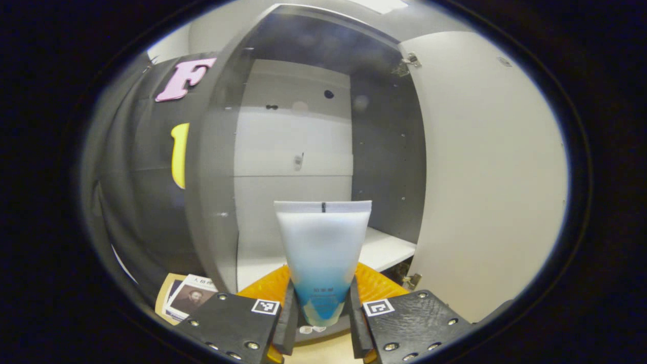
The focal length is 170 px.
Q: I want to know how far the spot at pixel (359, 234) is from the spot at pixel (328, 231). Use cm.
A: 1.9 centimeters
Q: How far is the spot at pixel (252, 293) from where the picture was taken (cm)?
A: 6.9 centimeters from the camera.
Q: what is distance of the spot at pixel (335, 243) to the camera
Use cm.
A: Roughly 8.1 centimeters.
Q: the camera and the spot at pixel (328, 231) more than 3 centimeters apart?
A: Yes.
Q: Distance from the spot at pixel (252, 293) to the spot at pixel (299, 131) (cm)?
A: My estimate is 21.9 centimeters.
Q: Compute the depth of the spot at pixel (359, 234) in camera coordinates. Use cm.
A: I'd say 8.5 centimeters.
Q: I need to know which of the spot at pixel (299, 131) and the spot at pixel (340, 307) is farther from the camera.
A: The spot at pixel (299, 131) is farther.
Q: How far would I have to move to get from the spot at pixel (356, 212) to the spot at pixel (335, 243) in a straight line (cm)?
A: It's about 2.2 centimeters.
